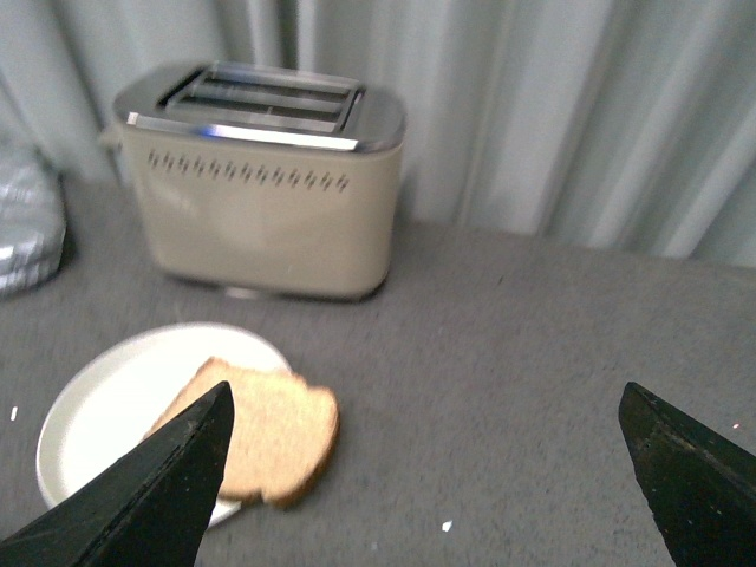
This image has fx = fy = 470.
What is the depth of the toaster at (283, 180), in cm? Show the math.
Actual span ≈ 23.7 cm
Opposite edges: (126, 161), (396, 194)
Span in the image = √((396 − 126)² + (194 − 161)²) = 272 px
Depth = focal length × actual span / span in the image = 470 × 23.7 / 272 = 41.0 cm
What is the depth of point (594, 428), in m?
0.406
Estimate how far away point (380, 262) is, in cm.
47.9
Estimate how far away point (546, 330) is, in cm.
49.5
